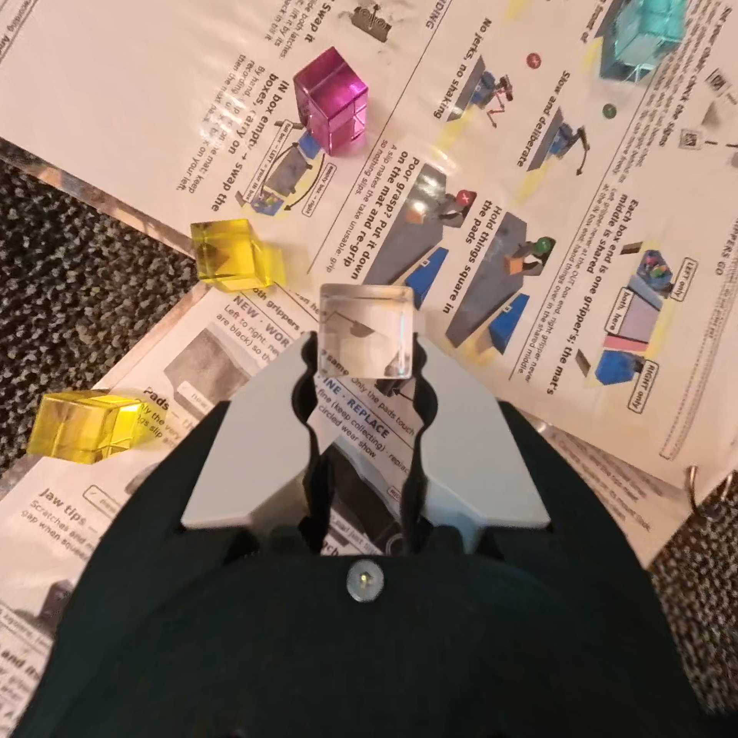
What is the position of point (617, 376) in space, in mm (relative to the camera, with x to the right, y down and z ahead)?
(141, 4, 175)

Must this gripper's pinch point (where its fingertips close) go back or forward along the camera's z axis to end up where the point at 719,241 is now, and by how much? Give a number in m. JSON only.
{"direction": "forward", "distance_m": 0.031}

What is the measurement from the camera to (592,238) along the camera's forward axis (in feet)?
0.581

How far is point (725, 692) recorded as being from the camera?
0.606ft

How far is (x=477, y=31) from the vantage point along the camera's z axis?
170 millimetres

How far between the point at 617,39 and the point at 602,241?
0.111 metres

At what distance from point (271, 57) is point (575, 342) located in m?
0.222

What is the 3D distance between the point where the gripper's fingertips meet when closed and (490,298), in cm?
7.3

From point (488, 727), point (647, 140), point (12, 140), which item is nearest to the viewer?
point (488, 727)

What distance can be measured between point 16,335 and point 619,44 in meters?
0.349

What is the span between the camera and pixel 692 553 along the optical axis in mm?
183

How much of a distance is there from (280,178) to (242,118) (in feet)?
0.114

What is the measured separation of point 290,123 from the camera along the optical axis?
6.32 inches

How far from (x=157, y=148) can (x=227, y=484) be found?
176mm

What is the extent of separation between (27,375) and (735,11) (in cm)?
44.1

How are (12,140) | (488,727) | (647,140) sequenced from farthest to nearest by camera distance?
(647,140) > (12,140) > (488,727)

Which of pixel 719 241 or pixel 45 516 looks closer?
pixel 45 516

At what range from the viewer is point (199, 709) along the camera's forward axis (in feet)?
0.125

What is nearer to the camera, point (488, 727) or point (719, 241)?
point (488, 727)

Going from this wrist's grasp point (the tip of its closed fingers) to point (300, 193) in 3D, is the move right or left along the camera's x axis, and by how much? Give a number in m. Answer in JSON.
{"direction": "left", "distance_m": 0.036}

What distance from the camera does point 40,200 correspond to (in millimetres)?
148

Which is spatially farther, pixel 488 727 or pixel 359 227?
pixel 359 227

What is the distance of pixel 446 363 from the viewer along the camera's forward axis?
112mm

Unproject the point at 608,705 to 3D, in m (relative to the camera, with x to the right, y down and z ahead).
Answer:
(0.030, 0.042, 0.039)

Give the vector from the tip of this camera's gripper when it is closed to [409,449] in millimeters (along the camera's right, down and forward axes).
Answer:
(21, 58, 14)

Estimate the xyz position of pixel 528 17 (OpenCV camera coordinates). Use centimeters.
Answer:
(8.9, -19.6, 17.3)

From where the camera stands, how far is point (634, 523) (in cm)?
17.9
